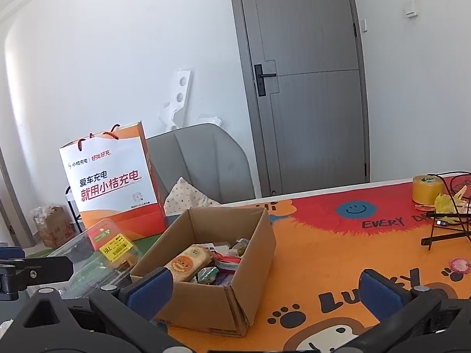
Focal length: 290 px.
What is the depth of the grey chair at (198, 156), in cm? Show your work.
True size ≈ 29.9 cm
Edge pixels: (192, 125), (206, 194)
Apparent size = √((206 - 192)² + (194 - 125)²) = 70 px
Depth = focal length · true size / apparent size = 290 · 29.9 / 70 = 123.9 cm
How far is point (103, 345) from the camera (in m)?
0.053
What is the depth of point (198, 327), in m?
0.373
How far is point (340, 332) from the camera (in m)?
0.350
